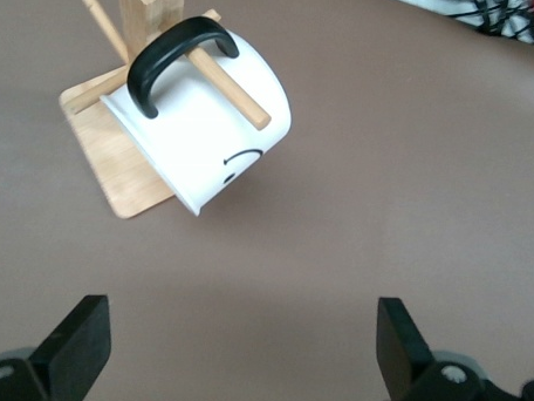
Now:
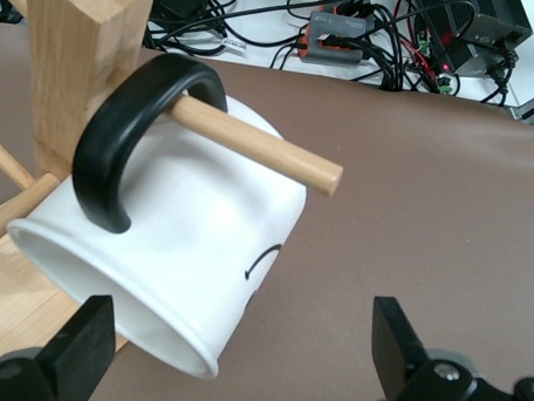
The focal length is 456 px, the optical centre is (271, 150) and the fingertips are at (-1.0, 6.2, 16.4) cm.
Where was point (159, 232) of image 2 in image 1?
[173, 123]
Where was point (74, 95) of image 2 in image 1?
[140, 31]
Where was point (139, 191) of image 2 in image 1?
[168, 96]
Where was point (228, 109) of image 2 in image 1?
[239, 55]
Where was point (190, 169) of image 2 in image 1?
[203, 89]
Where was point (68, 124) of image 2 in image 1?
[139, 43]
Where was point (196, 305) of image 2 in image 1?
[185, 170]
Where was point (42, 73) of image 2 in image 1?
[125, 12]
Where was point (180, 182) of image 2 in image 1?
[195, 96]
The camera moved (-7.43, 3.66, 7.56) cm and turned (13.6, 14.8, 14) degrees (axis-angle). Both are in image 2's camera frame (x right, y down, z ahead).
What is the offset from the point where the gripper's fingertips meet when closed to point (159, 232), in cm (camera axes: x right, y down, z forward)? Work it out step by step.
Match in image 1: (173, 123)
Lens distortion: small
With the camera's turn undone = (173, 123) rotated by (-13.6, -14.8, -14) degrees = (46, 278)
Parallax in x = 46 - 159 = -113 px
Pixels from centre = 46 - 271 = -225 px
Depth = (focal length · move right - pixels from centre · move ahead) / parallax = (456 · (-7.43) - (-225) · 7.56) / (-113) = (-3388.08 - (-1701)) / (-113) = -1687.08 / (-113) = 14.9 cm
Right of the camera = (x - centre x) · depth / focal length = (159 - 271) · 14.9 / 456 = -3.7 cm
Down from the camera = (y - centre y) · depth / focal length = (232 - 150) · 14.9 / 456 = 2.7 cm
Offset = (right, down, depth) - fingertips = (-3.7, 2.7, 14.9) - (-1.0, 6.2, 16.4) = (-2.7, -3.5, -1.5) cm
If I closed now, would that point be between the fingertips? no
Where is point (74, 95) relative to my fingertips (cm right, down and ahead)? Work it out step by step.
Match in image 1: (140, 31)
Lens distortion: small
With the camera's turn undone = (140, 31) rotated by (-13.6, -14.8, -14) degrees = (-10, 187)
Parallax in y = 187 - 95 = 92 px
Pixels from centre = 187 - 150 = 37 px
Depth = (focal length · move down - pixels from centre · move ahead) / parallax = (456 · 3.66 - 37 · 7.56) / 92 = (1668.96 - 279.72) / 92 = 1389.24 / 92 = 15.1 cm
Right of the camera = (x - centre x) · depth / focal length = (74 - 271) · 15.1 / 456 = -6.5 cm
Down from the camera = (y - centre y) · depth / focal length = (95 - 150) · 15.1 / 456 = -1.8 cm
Offset = (right, down, depth) - fingertips = (-6.5, -1.8, 15.1) - (-1.0, 6.2, 16.4) = (-5.5, -8.0, -1.3) cm
If I closed now, would that point be between the fingertips? no
